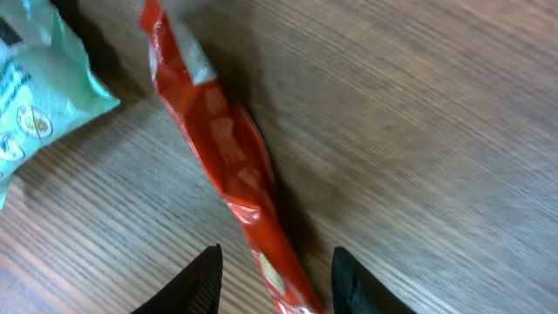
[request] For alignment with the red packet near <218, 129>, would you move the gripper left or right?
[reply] Left, I think.
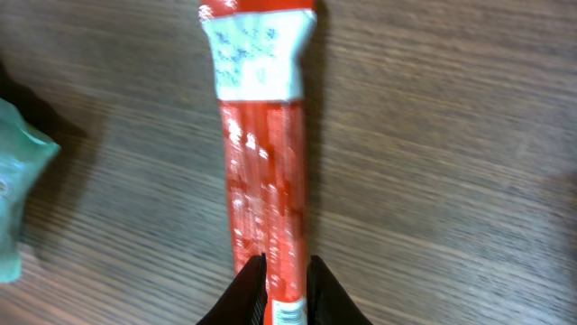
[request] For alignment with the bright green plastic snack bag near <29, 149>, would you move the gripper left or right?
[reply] Left, I think.
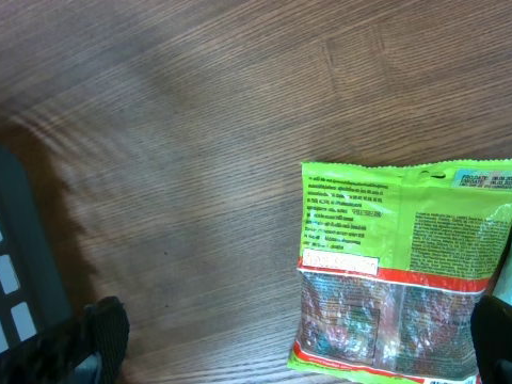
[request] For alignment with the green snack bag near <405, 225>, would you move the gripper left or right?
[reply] Right, I think.
